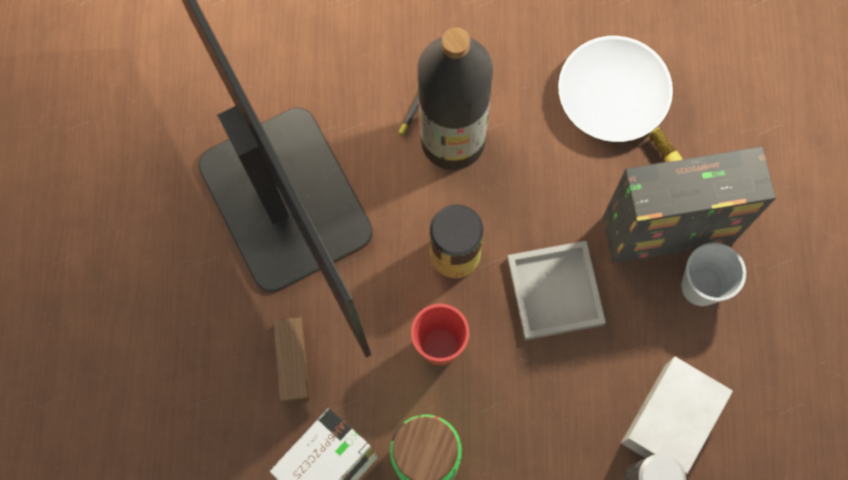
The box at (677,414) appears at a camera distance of 1.39 meters.
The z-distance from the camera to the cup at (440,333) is 1.48 meters.
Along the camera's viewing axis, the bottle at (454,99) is 1.31 meters out.
